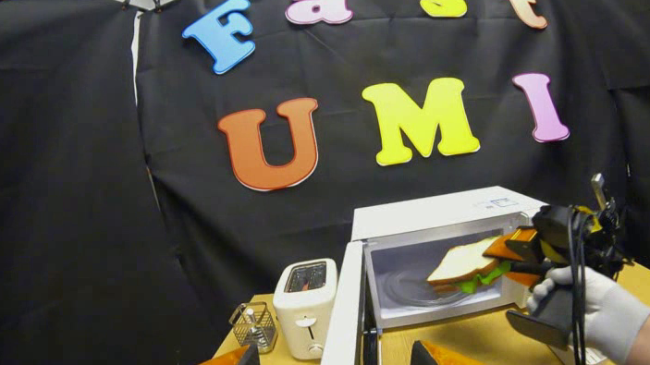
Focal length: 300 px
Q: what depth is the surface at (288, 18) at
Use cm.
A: 86.8
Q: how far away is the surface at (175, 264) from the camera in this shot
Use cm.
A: 82.4
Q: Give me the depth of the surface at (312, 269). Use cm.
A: 59.7
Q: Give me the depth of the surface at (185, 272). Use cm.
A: 84.5
